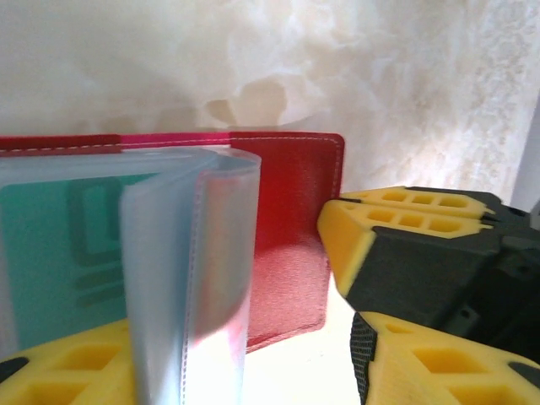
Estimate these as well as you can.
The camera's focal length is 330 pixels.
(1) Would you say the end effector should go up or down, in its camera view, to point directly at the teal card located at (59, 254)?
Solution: up
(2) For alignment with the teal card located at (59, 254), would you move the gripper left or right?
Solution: left
